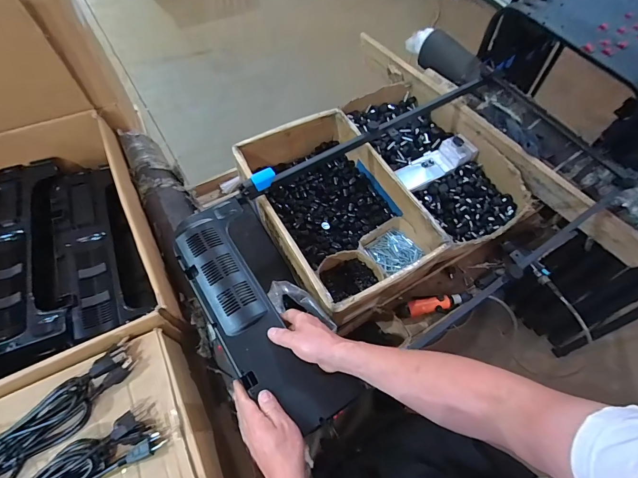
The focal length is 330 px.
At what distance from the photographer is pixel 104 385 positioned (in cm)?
54.9

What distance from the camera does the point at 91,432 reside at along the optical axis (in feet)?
1.75

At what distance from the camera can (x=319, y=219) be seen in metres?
0.96

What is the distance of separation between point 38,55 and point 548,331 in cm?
198.6

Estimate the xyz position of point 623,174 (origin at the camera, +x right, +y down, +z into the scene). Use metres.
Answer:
(0.806, -0.172, 0.885)

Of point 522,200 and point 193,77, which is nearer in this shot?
point 522,200

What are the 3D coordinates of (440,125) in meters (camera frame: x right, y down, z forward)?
(0.418, -0.390, 1.151)

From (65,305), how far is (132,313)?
0.430ft

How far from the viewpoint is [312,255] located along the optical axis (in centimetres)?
89.8

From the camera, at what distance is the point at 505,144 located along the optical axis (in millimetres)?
986

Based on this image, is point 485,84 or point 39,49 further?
point 485,84

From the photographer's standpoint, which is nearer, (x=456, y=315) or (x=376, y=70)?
(x=456, y=315)

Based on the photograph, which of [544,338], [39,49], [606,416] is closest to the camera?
[606,416]

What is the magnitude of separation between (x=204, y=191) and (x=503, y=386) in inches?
38.83

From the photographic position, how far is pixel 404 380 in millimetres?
474

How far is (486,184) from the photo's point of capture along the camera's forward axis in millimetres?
1034

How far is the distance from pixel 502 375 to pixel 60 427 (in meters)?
0.66

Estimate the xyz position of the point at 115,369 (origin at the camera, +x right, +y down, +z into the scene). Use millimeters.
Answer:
(-339, 216, 556)

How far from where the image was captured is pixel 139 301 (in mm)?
722

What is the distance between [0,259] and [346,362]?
766 millimetres

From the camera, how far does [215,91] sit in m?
2.37

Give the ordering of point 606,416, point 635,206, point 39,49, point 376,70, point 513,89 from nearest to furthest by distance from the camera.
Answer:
point 606,416
point 39,49
point 635,206
point 513,89
point 376,70

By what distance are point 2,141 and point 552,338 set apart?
80.48 inches
